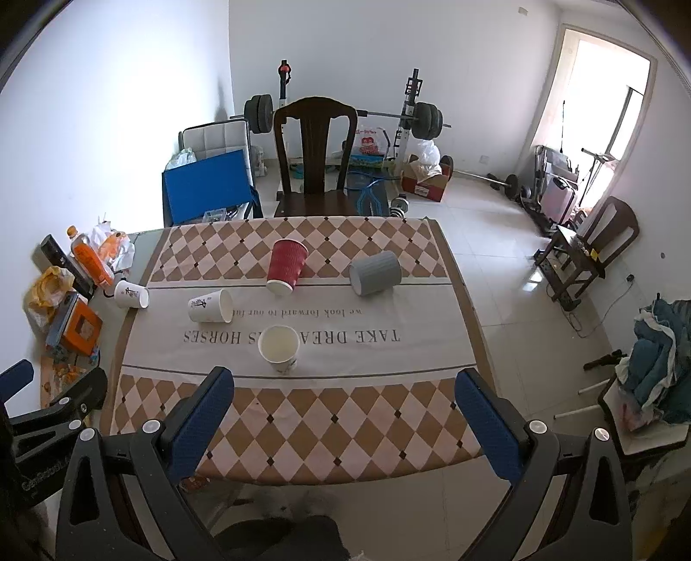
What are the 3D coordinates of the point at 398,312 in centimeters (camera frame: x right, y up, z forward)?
(13.0, -4.3, 61.6)

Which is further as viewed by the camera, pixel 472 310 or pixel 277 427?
pixel 472 310

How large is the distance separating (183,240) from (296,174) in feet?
5.768

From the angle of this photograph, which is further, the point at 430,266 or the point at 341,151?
the point at 341,151

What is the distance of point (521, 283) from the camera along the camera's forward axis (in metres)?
1.698

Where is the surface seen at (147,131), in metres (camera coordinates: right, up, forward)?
(-0.891, 0.738, 0.793)

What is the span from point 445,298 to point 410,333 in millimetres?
150

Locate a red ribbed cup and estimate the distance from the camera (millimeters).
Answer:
(285, 268), 585 millimeters

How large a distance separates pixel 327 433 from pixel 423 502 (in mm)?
872

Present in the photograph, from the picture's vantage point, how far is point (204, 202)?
3.865ft

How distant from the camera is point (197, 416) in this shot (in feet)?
0.262

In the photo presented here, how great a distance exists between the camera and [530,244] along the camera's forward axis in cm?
199.7

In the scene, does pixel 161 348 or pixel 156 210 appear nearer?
pixel 161 348

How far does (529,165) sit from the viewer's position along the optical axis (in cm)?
223.6

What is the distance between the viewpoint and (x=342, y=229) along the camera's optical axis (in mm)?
769

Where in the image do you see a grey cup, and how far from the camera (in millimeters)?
(375,273), 585 millimeters

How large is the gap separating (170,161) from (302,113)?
742mm

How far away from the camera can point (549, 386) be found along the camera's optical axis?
121.5cm

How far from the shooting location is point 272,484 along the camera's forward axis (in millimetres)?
387
